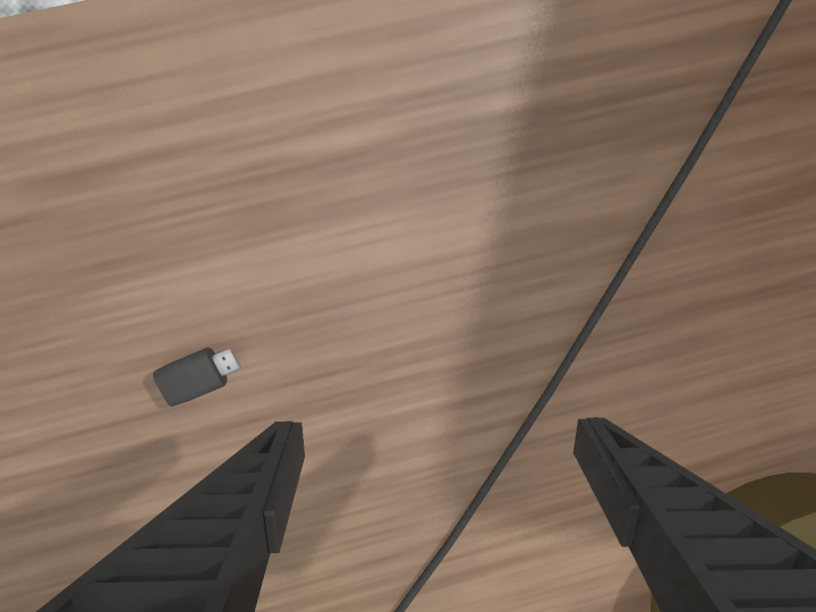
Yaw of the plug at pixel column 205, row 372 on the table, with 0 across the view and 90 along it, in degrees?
Approximately 22 deg.
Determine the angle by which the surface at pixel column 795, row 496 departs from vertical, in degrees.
Approximately 0 deg.
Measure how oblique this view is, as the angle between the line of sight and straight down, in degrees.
Approximately 14 deg.
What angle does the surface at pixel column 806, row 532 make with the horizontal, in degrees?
Approximately 0 deg.
